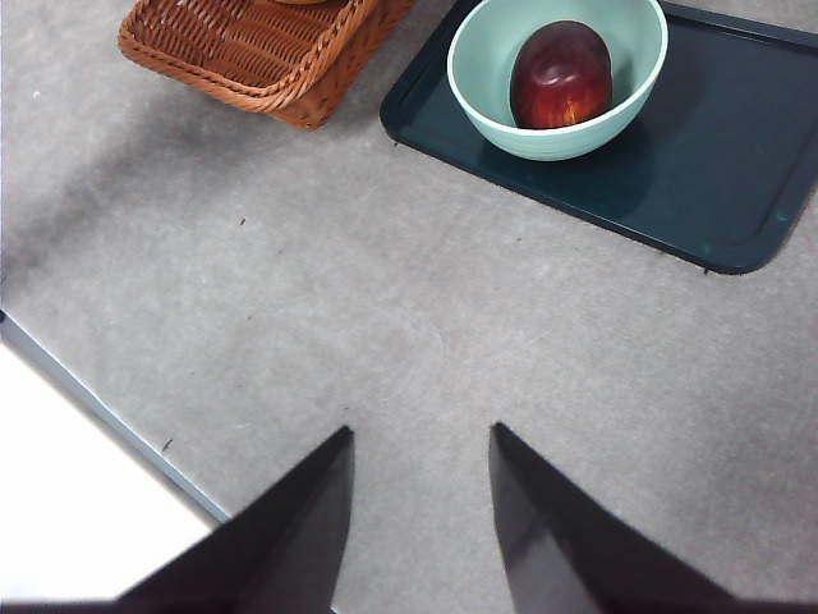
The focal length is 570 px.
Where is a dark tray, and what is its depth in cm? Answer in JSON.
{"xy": [708, 178], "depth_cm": 32.8}
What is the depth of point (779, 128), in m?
0.328
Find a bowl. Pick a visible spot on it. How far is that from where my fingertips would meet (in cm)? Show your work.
Where the fingertips would meet: pixel (423, 443), depth ~ 12.3 cm
Bowl: pixel (632, 26), depth ~ 33.8 cm
Ahead = object depth - fingertip depth = 33.8 - 12.3 = 21.5 cm
Right of the fingertips ~ 12.3 cm
Down from the fingertips ~ -19.3 cm
Distance = sqrt(ahead**2 + right**2 + down**2) = sqrt(21.5**2 + 12.3**2 + (-19.3)**2) = 31.4 cm
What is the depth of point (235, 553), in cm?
7.5
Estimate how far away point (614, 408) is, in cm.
29.6
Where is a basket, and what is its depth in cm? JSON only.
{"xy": [274, 58], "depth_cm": 45.9}
